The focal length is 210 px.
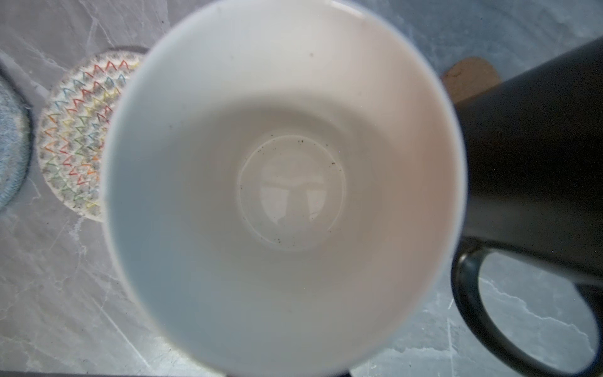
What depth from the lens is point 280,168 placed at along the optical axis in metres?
0.130

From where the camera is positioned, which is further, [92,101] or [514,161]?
[92,101]

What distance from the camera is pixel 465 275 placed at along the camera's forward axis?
0.120 meters

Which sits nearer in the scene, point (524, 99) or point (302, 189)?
point (524, 99)

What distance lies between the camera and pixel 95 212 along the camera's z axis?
137 millimetres

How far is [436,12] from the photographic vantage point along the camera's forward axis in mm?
146

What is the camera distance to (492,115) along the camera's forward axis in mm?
83

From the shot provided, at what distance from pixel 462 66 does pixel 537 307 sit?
16.8cm

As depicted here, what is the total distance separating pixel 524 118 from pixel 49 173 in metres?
0.243

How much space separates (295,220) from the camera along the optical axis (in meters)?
0.131

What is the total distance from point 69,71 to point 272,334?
0.200 m

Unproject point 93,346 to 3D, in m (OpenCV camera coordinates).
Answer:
(-0.139, 0.107, 0.147)

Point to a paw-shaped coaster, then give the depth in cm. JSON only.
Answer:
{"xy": [469, 78], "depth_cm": 14.0}

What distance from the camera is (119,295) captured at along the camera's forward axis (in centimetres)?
14.6

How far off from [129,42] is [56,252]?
14.4 cm

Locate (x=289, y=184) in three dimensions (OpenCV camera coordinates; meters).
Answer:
(-0.003, 0.001, 0.131)

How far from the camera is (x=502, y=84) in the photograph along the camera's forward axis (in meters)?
0.089

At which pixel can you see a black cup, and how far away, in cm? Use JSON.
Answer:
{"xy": [538, 163], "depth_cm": 6.5}
